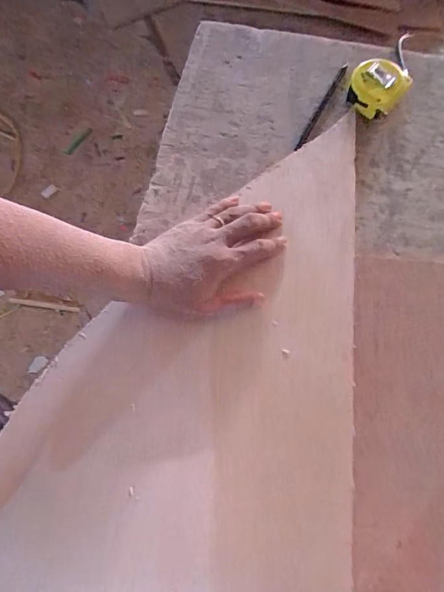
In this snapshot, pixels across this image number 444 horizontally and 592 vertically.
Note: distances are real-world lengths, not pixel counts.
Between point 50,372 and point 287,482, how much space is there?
0.267m

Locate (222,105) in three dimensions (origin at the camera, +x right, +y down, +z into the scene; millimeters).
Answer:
(1, -237, 500)

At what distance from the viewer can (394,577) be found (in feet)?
1.194

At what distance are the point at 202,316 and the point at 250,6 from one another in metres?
1.443

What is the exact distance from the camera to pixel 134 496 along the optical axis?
38.6cm

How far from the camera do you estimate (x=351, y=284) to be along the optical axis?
0.436 metres

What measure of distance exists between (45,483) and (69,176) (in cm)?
131.4

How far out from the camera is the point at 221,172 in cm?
48.2

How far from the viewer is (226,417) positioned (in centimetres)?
41.1

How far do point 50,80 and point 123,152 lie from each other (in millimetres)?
388

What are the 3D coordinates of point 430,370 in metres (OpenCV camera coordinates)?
(0.215, 0.077, 0.412)

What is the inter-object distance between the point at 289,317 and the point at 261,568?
0.243 metres

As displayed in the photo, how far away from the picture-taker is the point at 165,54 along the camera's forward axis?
1.517 meters

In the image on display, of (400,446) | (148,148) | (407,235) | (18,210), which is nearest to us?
(18,210)

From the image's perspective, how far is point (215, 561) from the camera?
0.373 metres

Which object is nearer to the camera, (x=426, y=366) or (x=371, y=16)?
(x=426, y=366)

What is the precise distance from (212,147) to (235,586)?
1.541 feet

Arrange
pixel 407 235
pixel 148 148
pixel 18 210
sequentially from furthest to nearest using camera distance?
pixel 148 148
pixel 407 235
pixel 18 210

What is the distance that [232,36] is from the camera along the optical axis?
0.527m

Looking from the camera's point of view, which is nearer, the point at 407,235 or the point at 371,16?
the point at 407,235

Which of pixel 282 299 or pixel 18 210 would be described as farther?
pixel 282 299

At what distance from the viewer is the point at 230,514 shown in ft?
1.264

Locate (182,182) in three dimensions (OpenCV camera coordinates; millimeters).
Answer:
(-48, -138, 485)
